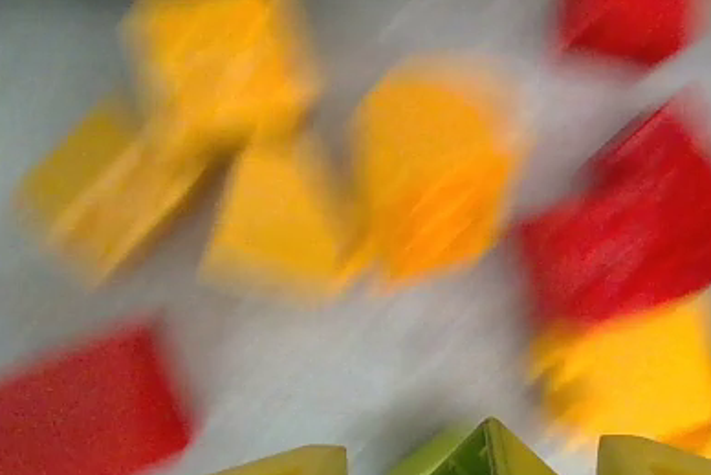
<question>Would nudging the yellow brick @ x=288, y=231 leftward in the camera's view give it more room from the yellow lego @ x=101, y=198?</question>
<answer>no</answer>
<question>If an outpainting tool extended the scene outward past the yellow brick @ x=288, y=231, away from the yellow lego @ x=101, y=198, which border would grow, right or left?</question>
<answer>right</answer>
